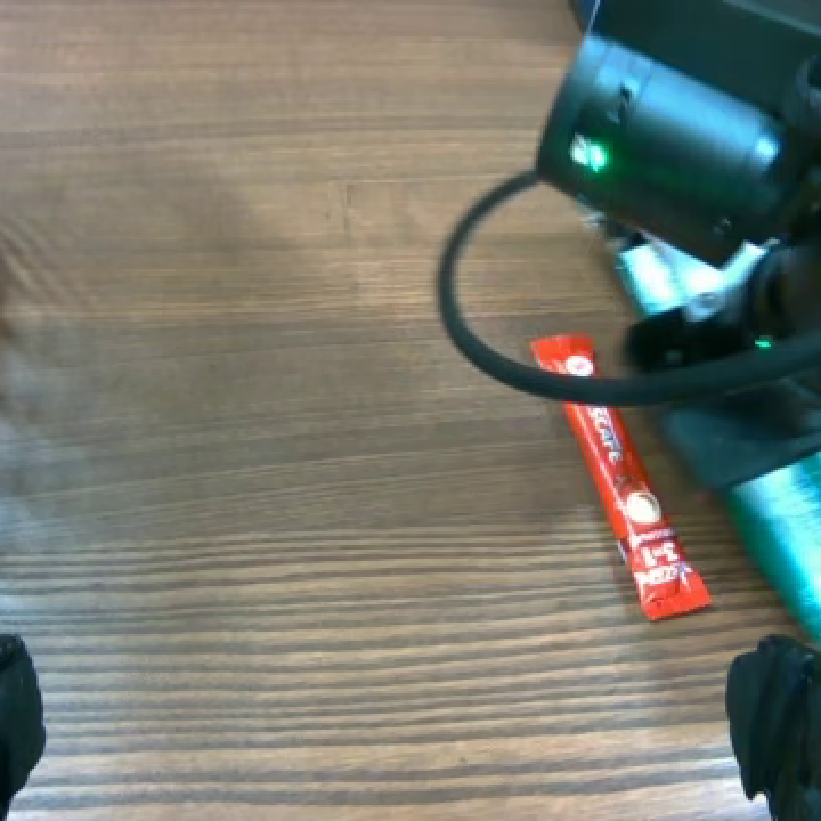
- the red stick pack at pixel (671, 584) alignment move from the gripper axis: Right: 12.9 cm; down: 15.1 cm
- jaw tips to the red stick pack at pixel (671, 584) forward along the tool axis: 20.3 cm
